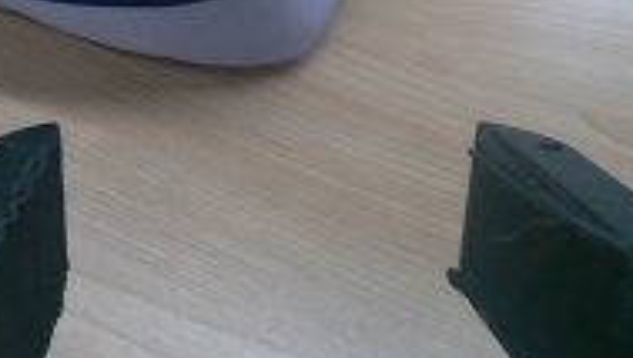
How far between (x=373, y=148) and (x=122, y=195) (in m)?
0.073

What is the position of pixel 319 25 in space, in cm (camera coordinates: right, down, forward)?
(0.1, -4.7, 22.4)

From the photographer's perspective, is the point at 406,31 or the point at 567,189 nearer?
the point at 567,189

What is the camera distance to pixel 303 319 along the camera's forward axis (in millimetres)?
183

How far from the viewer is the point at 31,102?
217 millimetres

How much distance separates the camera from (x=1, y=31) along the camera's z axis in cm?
23.2

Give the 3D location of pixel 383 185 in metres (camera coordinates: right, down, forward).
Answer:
(0.018, 0.002, 0.207)

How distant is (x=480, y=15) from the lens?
9.67 inches

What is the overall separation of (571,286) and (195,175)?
5.35 inches

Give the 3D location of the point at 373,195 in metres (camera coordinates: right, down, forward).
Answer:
(0.015, 0.004, 0.205)

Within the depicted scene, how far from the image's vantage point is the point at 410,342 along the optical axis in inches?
7.17

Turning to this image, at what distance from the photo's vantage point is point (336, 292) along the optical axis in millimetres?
188

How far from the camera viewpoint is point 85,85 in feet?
0.726

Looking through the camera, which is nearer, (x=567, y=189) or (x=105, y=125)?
(x=567, y=189)

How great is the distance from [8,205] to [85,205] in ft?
0.414

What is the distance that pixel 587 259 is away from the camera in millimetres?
82

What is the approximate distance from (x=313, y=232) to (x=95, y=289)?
0.193 feet

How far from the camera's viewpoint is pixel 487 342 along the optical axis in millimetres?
184

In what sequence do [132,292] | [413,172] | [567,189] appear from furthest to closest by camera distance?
1. [413,172]
2. [132,292]
3. [567,189]

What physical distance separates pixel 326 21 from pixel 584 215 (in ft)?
0.515

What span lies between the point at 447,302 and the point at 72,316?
0.093 meters

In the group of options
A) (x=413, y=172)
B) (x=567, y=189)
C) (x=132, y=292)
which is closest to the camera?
(x=567, y=189)

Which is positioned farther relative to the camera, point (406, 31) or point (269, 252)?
point (406, 31)
